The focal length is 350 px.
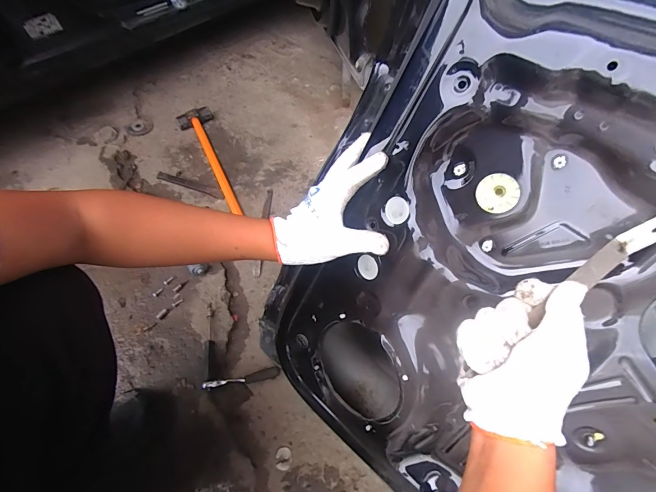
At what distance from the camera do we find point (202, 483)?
23.83 inches

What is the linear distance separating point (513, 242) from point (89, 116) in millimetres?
1283

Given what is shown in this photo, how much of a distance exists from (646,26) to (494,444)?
1.125 feet

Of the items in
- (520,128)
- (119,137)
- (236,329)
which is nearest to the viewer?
(520,128)

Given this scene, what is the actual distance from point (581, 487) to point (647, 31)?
0.46m

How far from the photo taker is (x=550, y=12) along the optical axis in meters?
0.30

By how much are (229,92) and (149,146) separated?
0.31 meters

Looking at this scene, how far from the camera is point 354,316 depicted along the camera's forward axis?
47.3 cm

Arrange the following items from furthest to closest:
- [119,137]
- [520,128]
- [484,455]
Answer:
[119,137] → [520,128] → [484,455]

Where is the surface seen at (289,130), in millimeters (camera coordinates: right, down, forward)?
(-119, -353, 1076)

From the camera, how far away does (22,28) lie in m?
0.80

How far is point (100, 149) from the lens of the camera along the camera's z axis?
1.07 meters

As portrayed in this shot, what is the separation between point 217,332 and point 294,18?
1.13 metres

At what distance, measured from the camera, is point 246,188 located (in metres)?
0.98

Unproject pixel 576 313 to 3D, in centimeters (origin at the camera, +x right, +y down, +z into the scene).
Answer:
(21.3, 5.8, 30.1)

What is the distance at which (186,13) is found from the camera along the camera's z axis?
100.9cm

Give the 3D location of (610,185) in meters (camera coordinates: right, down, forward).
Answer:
(0.261, -0.056, 0.325)

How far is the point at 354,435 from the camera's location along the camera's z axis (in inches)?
20.38

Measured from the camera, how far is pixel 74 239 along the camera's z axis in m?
0.34

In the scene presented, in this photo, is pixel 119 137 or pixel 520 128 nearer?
pixel 520 128

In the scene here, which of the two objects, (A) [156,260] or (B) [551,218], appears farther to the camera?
(A) [156,260]

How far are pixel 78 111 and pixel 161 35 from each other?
36.1 cm

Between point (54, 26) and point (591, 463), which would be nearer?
point (591, 463)
